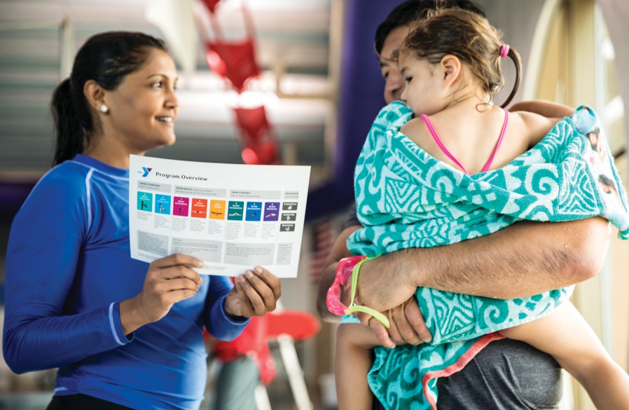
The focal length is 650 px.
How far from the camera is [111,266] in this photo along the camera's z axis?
5.08ft

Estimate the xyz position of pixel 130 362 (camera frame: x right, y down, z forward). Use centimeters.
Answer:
(-43, 37, 151)

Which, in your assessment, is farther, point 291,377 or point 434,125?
point 291,377

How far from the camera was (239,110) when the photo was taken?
6.41 metres

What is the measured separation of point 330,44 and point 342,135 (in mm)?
1277

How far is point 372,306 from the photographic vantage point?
130 centimetres

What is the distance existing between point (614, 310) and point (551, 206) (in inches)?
90.5

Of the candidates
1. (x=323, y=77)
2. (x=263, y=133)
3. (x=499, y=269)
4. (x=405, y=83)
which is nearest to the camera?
(x=499, y=269)

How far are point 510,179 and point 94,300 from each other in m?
0.98

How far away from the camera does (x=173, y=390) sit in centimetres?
153

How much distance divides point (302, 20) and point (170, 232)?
20.5 feet

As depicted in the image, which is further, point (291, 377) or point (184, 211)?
point (291, 377)

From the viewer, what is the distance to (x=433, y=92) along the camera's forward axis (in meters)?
1.38

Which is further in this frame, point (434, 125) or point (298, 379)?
point (298, 379)

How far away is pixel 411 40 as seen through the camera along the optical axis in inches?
55.3

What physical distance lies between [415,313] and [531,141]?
1.46 feet

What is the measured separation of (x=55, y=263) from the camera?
1.46 metres

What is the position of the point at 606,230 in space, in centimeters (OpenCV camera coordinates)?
(58, 5, 128)

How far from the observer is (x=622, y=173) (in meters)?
3.40

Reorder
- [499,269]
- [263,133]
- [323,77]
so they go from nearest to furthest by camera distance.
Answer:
[499,269] < [263,133] < [323,77]

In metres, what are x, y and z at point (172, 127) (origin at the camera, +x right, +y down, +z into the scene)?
(-0.41, -0.22, 1.88)

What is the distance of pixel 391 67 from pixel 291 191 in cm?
51

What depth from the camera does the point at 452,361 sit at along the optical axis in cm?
128
